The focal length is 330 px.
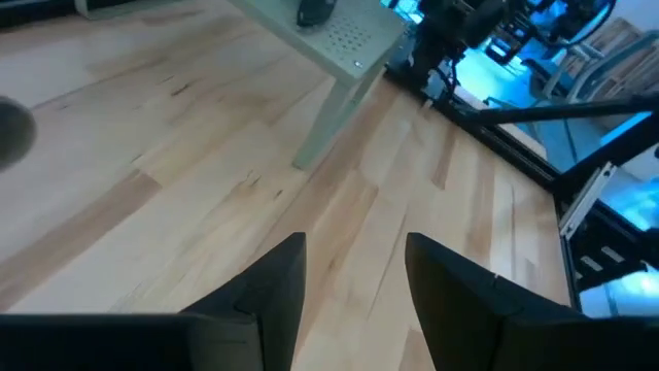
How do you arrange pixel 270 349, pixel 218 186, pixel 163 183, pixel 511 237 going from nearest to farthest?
pixel 270 349 → pixel 163 183 → pixel 218 186 → pixel 511 237

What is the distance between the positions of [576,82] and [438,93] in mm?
2637

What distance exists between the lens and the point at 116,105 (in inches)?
12.80

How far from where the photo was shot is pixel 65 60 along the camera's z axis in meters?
0.33

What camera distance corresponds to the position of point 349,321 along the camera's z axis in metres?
0.30

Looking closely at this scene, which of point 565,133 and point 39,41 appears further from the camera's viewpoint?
point 565,133

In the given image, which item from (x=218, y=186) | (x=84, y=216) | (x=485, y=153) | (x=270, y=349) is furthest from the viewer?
(x=485, y=153)

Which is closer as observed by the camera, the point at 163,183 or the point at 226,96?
the point at 163,183

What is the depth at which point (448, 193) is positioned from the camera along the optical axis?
19.25 inches

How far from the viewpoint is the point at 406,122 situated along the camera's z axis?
0.56 metres

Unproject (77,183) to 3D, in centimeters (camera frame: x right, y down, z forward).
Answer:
(-20.4, -0.4, 26.5)

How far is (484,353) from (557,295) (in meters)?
0.50

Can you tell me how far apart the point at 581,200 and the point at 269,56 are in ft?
1.91

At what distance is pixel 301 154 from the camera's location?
14.57 inches

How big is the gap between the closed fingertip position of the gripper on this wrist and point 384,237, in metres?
0.28

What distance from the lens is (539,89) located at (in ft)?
8.90

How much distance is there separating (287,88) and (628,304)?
275.5cm

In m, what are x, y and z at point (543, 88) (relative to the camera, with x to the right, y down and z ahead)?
(1.713, -0.817, 2.678)

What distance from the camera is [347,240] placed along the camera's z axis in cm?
35.4

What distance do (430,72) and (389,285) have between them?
16.90 inches

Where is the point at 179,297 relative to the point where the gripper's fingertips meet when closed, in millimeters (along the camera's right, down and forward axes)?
(-124, 62, 140)

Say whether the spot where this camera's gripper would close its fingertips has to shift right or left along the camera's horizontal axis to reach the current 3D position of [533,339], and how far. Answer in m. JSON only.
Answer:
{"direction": "right", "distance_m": 0.021}

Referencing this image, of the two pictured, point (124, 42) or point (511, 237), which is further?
point (511, 237)

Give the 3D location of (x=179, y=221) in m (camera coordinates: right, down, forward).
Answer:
(-0.130, 0.027, 0.285)

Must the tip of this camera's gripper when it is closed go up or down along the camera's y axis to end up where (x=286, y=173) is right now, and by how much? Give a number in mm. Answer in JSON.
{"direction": "up", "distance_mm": 36}

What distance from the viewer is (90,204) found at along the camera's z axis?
10.23 inches

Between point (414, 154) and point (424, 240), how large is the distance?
1.417 feet
